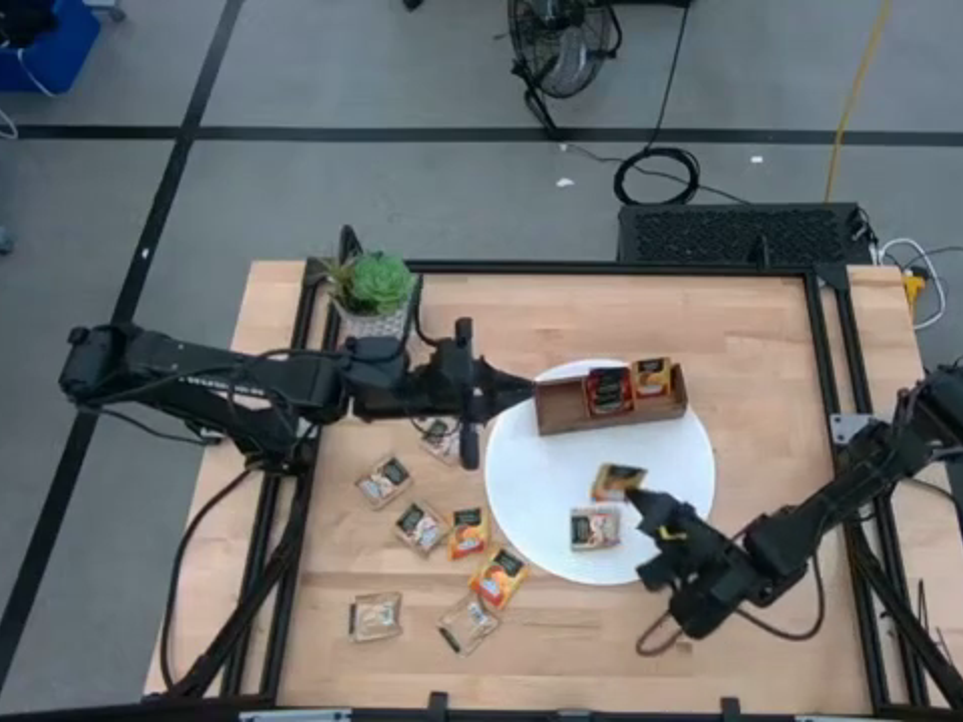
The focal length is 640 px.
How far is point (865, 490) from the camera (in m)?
0.666
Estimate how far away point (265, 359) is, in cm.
71.8
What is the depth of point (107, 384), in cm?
67.7
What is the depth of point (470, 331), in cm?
76.9
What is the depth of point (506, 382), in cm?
77.1
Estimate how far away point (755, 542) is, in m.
0.725
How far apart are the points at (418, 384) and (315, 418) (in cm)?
12.2
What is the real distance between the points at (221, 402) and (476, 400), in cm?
36.4
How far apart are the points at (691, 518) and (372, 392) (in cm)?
42.0
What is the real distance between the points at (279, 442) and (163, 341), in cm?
26.1
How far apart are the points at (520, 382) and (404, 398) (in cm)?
13.8
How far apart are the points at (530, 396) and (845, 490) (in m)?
0.364
